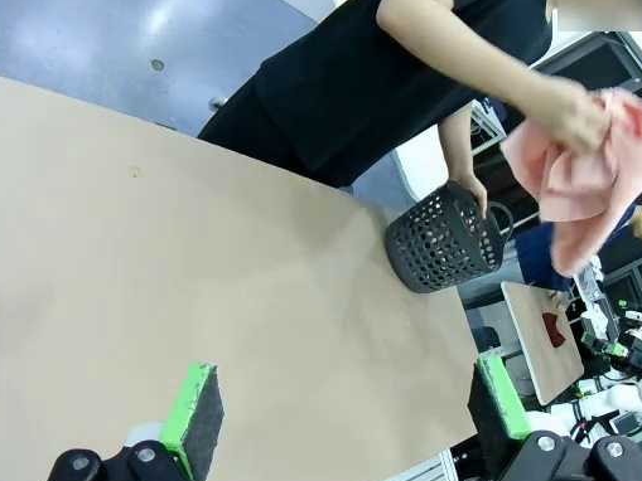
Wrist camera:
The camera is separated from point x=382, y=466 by 70 cm.
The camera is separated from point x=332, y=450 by 64 cm.
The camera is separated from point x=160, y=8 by 223 cm.
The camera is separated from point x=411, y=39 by 64 cm.
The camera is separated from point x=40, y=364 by 40 cm.
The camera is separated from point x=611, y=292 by 372 cm.
